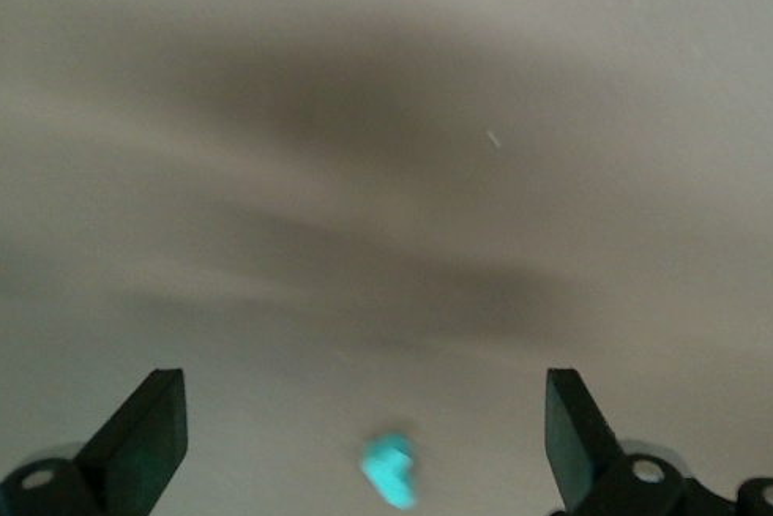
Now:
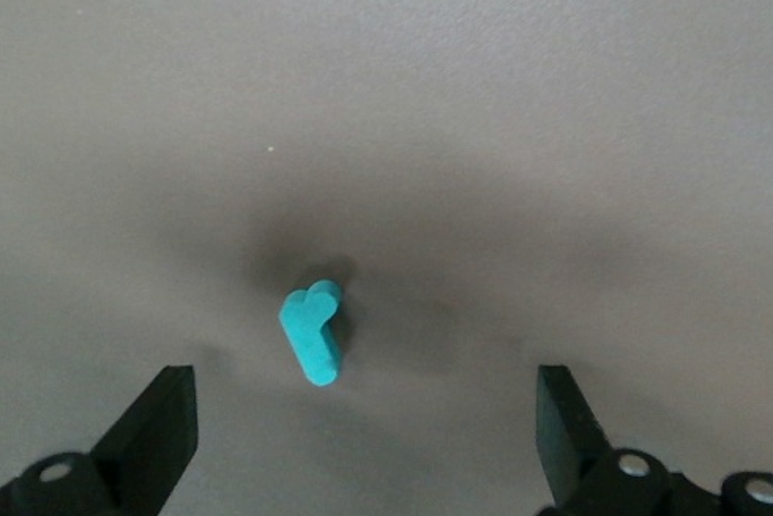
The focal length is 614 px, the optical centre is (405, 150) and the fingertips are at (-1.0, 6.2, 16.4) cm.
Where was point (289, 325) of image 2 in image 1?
[377, 477]
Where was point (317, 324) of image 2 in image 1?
[398, 472]
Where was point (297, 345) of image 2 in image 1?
[381, 486]
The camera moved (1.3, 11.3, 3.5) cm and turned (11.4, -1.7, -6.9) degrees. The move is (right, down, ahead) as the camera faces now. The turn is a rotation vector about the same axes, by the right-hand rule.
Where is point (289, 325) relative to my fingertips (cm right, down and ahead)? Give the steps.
Match in image 1: (377, 477)
Lens distortion: small
With the camera's turn undone = (377, 477) rotated by (-11.4, 1.7, 6.9) degrees = (340, 648)
Shift in y = 648 - 325 = 323 px
Pixels from centre = 648 - 150 = 498 px
Depth = (focal length × move down - pixels from centre × move ahead) / shift = (614 × 11.3 - 498 × 3.5) / 323 = (6938.2 - 1743) / 323 = 5195.2 / 323 = 16.1 cm
Right of the camera = (x - centre x) × depth / focal length = (289 - 405) × 16.1 / 614 = -3.0 cm
Down from the camera = (y - centre y) × depth / focal length = (325 - 150) × 16.1 / 614 = 4.6 cm
Offset = (right, down, depth) - fingertips = (-3.0, 4.6, 16.1) - (-1.0, 6.2, 16.4) = (-2.0, -1.6, -0.3) cm
Between the fingers? maybe
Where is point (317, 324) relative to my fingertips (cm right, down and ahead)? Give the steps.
Match in image 1: (398, 472)
Lens distortion: small
With the camera's turn undone = (398, 472) rotated by (-11.4, 1.7, 6.9) degrees = (364, 645)
Shift in y = 645 - 324 = 321 px
Pixels from centre = 645 - 150 = 495 px
Depth = (focal length × move down - pixels from centre × move ahead) / shift = (614 × 11.3 - 495 × 3.5) / 321 = (6938.2 - 1732.5) / 321 = 5205.7 / 321 = 16.2 cm
Right of the camera = (x - centre x) × depth / focal length = (317 - 405) × 16.2 / 614 = -2.3 cm
Down from the camera = (y - centre y) × depth / focal length = (324 - 150) × 16.2 / 614 = 4.6 cm
Offset = (right, down, depth) - fingertips = (-2.3, 4.6, 16.2) - (-1.0, 6.2, 16.4) = (-1.3, -1.6, -0.2) cm
Between the fingers? maybe
